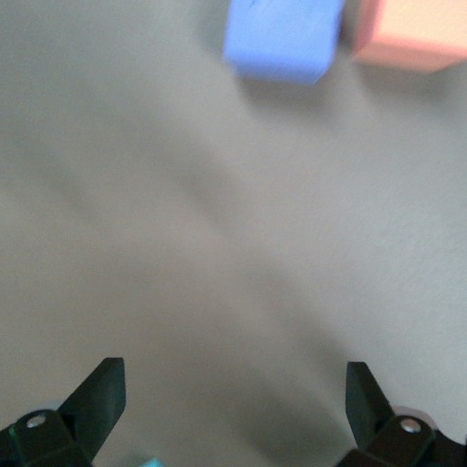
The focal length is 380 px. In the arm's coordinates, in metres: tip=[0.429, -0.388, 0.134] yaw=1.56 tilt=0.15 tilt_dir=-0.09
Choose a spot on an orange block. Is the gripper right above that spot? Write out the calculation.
Orange block: pixel (424, 31)
Where the gripper would land: (248, 272)
Gap right in the image ≈ 0.102 m
Gap up in the image ≈ 0.158 m
Image right, in the arm's axes = (cos(yaw), sin(yaw)) = (cos(1.56), sin(1.56)) = (0.011, 1.000)
Image up, in the arm's axes = (-sin(yaw), cos(yaw)) = (-1.000, 0.011)
Move = gap right * image right + gap up * image up = 0.102 * (0.011, 1.000) + 0.158 * (-1.000, 0.011) = (-0.157, 0.104) m
Goal = tip + move = (0.429, -0.388) + (-0.157, 0.104) = (0.272, -0.284) m
Distance to move = sqrt((-0.157)^2 + 0.104^2) = 0.188 m
Lined up (within 0.02 m)? 0.188 >= 0.02, so no
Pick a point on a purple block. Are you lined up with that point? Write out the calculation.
Purple block: pixel (283, 39)
Where the gripper would land: (248, 272)
Gap right in the image ≈ 0.025 m
Gap up in the image ≈ 0.156 m
Image right, in the arm's axes = (cos(yaw), sin(yaw)) = (cos(1.56), sin(1.56)) = (0.011, 1.000)
Image up, in the arm's axes = (-sin(yaw), cos(yaw)) = (-1.000, 0.011)
Move = gap right * image right + gap up * image up = 0.025 * (0.011, 1.000) + 0.156 * (-1.000, 0.011) = (-0.156, 0.027) m
Goal = tip + move = (0.429, -0.388) + (-0.156, 0.027) = (0.273, -0.361) m
Distance to move = sqrt((-0.156)^2 + 0.027^2) = 0.158 m
Lined up (within 0.02 m)? 0.158 >= 0.02, so no
